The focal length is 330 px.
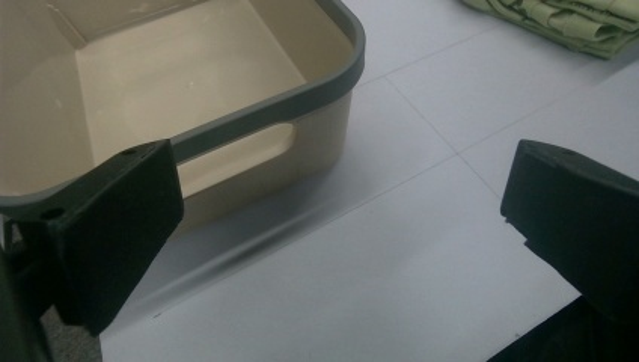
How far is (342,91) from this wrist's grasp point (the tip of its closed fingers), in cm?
6.4

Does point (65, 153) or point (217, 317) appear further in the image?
point (65, 153)

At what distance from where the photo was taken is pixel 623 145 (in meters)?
0.228

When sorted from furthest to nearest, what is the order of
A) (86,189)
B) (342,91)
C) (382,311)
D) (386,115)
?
(386,115) > (382,311) > (342,91) > (86,189)

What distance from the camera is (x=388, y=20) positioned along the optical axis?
310mm

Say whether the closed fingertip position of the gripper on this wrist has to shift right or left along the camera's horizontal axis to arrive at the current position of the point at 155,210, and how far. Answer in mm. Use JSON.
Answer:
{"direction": "left", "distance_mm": 44}

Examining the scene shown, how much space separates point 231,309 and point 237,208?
0.207 ft

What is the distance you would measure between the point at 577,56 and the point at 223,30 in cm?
31.4

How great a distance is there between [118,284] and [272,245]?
139mm

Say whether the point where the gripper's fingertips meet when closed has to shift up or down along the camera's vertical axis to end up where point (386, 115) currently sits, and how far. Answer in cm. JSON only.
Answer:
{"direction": "up", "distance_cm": 4.6}

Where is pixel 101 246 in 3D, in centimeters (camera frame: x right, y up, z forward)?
(-4.2, -1.2, 6.2)

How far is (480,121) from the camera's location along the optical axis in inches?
9.65

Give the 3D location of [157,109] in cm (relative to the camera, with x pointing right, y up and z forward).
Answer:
(-13.2, 5.8, 26.4)

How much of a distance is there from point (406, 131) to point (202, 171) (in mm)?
147

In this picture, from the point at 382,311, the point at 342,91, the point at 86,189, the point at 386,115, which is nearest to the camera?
the point at 86,189

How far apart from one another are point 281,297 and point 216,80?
0.188 metres

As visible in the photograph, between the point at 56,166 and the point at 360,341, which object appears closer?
the point at 360,341

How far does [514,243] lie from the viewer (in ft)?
0.648

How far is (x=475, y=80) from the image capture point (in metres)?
0.267

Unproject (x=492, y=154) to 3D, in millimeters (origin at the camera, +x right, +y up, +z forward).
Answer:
(122, 19, 230)

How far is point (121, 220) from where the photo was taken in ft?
0.220

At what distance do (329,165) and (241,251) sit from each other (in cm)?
8.1

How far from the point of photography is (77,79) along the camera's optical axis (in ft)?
0.927

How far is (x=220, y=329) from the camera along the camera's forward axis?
0.180m

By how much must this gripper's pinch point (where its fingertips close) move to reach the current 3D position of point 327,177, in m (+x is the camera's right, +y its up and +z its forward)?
(0.001, -0.002, 0.119)

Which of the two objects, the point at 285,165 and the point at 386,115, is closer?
the point at 285,165

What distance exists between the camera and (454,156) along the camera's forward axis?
0.756 ft
